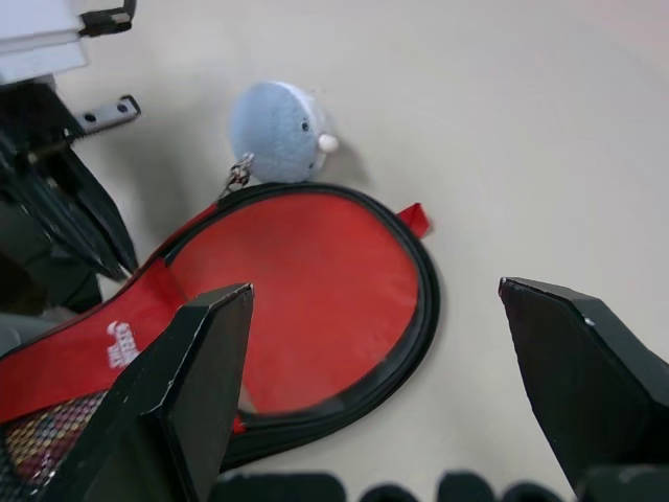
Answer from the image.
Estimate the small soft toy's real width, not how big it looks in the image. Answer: 75 mm
